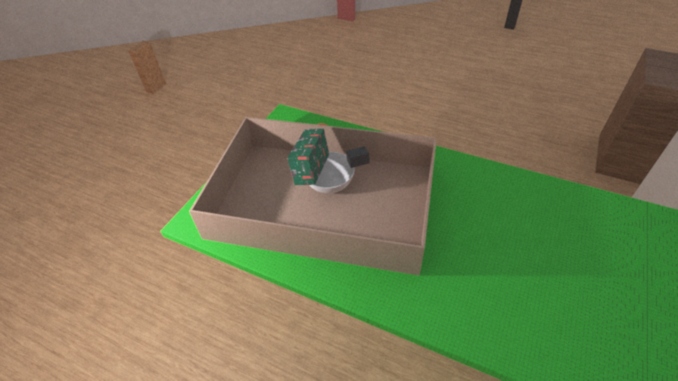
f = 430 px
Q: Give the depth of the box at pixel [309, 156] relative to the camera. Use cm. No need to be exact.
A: 113 cm
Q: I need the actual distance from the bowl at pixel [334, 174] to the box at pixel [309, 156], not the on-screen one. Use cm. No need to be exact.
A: 22 cm
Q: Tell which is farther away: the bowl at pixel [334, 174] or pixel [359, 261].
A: the bowl at pixel [334, 174]
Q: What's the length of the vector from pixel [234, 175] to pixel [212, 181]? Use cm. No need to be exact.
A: 15 cm
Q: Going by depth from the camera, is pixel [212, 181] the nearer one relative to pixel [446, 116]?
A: yes
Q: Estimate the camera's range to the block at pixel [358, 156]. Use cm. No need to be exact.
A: 124 cm
